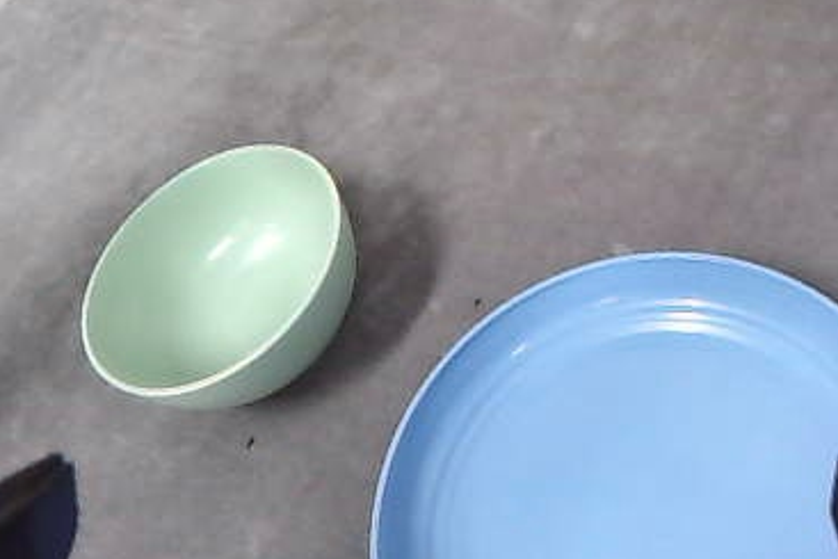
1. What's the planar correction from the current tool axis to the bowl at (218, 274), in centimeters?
12.3 cm left; 14.0 cm down
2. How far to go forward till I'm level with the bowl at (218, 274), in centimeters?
38.9 cm
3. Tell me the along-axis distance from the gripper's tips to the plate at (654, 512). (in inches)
8.1 in
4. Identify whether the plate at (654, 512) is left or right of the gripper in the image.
right
